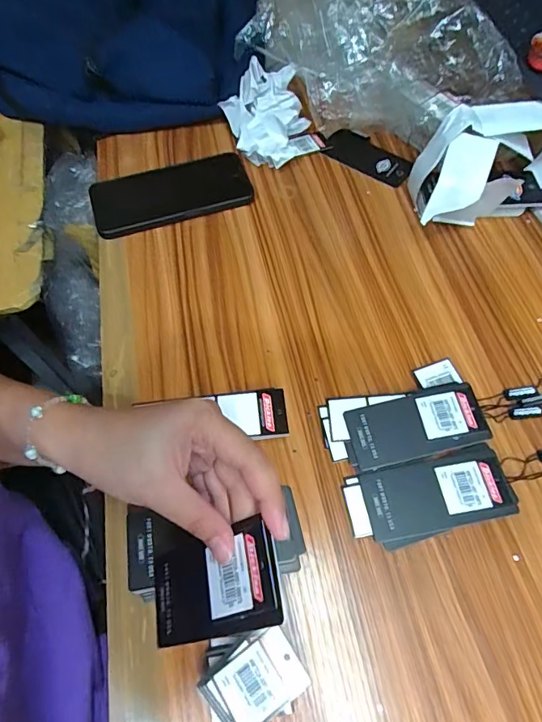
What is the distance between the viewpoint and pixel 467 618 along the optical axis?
1.057 feet

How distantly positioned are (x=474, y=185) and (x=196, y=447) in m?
0.356

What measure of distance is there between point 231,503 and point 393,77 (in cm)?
47.4

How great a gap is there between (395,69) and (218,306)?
0.315 meters

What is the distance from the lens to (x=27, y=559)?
0.311 meters

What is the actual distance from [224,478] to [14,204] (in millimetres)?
419

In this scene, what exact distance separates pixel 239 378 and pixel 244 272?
0.117 metres

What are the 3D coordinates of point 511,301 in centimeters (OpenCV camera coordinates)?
(23.2, -5.9, 44.7)

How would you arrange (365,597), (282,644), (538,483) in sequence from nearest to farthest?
(282,644), (365,597), (538,483)

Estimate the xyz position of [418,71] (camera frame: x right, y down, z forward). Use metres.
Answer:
(0.160, -0.316, 0.491)

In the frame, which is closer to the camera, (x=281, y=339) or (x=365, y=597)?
(x=365, y=597)

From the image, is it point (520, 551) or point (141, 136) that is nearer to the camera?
point (520, 551)

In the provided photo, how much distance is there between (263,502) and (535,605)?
0.757 feet

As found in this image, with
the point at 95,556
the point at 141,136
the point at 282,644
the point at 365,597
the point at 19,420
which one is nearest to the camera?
the point at 19,420

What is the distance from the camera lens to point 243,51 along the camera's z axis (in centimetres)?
52.3

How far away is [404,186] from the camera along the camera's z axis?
523 millimetres

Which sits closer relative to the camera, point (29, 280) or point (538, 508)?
point (538, 508)

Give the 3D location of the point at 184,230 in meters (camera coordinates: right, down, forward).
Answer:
(-0.092, -0.140, 0.483)

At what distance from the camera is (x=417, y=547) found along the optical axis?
0.340 meters

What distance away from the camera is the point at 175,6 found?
1.698 feet

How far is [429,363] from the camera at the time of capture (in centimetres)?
40.9

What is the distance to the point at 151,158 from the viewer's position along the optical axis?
0.591m

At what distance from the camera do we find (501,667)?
0.310 meters
